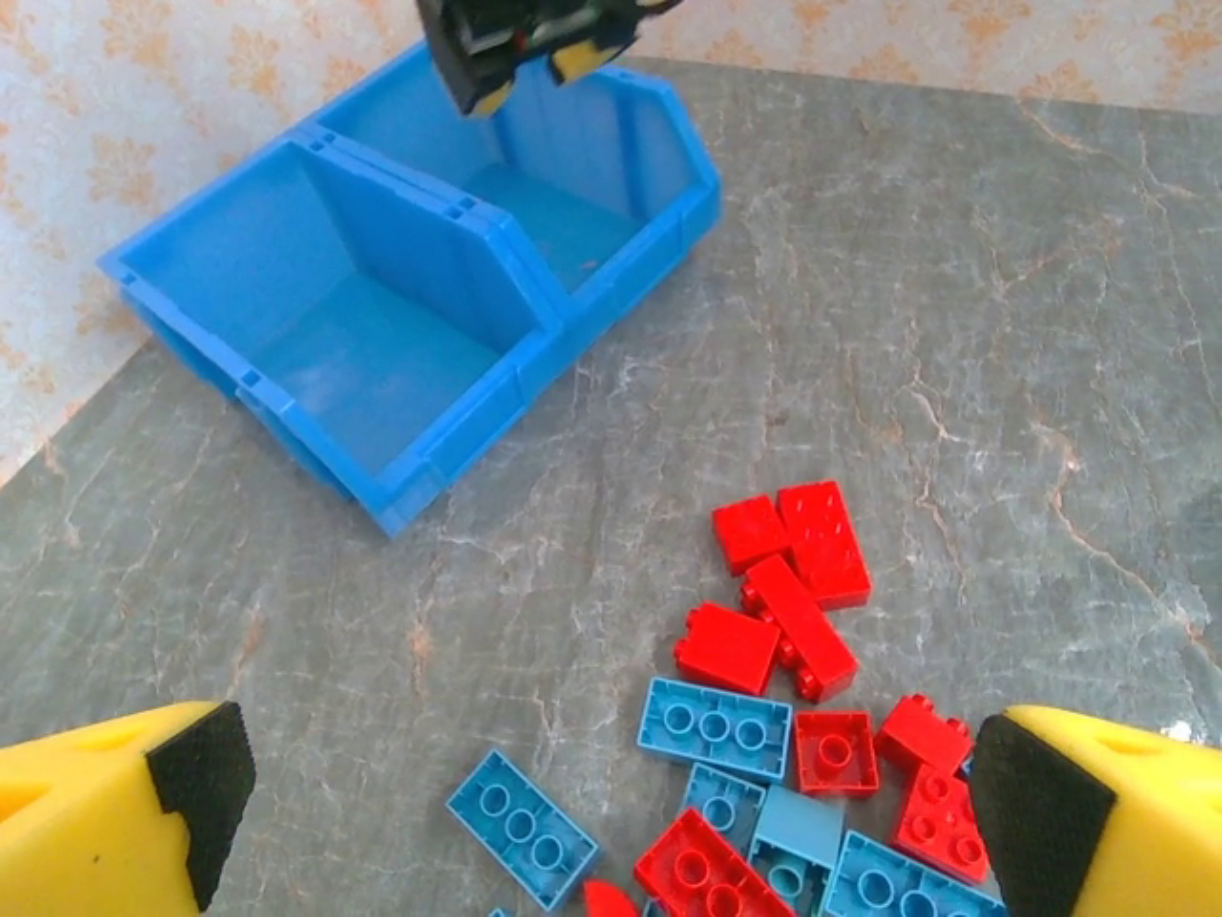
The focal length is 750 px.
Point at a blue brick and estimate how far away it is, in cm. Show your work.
Location: (520, 826)
Edges: (497, 856), (551, 802)
Apparent size = sqrt((551 - 497)^2 + (856 - 802)^2) = 76 px
Actual size ≈ 3.1 cm
Distance = focal length * actual size / apparent size = 750 * 3.1 / 76 = 30.6 cm
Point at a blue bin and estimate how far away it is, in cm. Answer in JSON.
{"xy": [405, 266], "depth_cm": 50.6}
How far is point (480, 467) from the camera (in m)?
0.46
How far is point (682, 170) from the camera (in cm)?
48.7
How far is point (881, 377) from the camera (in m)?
0.45
